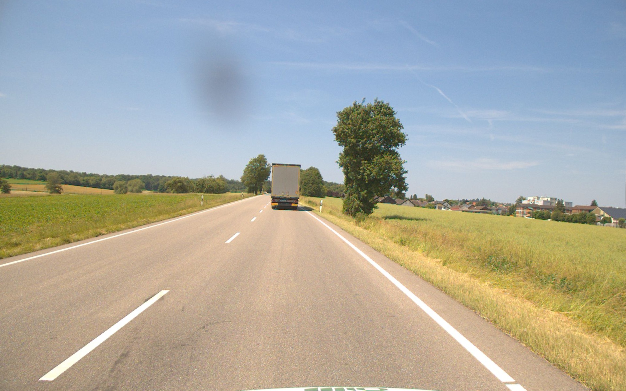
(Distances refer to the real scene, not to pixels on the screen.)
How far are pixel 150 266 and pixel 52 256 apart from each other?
9.88 feet

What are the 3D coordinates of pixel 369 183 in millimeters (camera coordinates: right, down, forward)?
(4214, -704, 42843)

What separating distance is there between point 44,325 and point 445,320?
4.80 meters

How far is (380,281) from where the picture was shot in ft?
30.7

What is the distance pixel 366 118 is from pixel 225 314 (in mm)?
37400

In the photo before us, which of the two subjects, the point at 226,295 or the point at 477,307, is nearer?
the point at 477,307

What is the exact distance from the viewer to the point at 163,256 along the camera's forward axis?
12598 millimetres

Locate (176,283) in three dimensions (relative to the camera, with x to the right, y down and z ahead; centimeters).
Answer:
(-241, 148, 896)

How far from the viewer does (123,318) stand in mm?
6354

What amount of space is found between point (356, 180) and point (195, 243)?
28.0 metres

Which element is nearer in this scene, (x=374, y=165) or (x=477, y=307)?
(x=477, y=307)

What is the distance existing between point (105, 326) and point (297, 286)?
348 cm

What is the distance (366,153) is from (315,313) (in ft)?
120

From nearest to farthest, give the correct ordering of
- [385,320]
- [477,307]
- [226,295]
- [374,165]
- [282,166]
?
1. [385,320]
2. [477,307]
3. [226,295]
4. [374,165]
5. [282,166]

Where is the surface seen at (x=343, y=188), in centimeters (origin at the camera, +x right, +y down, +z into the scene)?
(223, -34, 4668)

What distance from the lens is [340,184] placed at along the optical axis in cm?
4687

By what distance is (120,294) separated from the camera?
7.96 m

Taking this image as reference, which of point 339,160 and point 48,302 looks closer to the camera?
point 48,302

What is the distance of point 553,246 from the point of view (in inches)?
855

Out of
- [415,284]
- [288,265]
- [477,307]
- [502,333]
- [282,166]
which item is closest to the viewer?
[502,333]

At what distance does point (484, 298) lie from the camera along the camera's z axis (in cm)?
770

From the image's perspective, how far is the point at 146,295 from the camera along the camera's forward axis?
7.92 metres

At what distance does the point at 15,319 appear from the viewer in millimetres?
6304
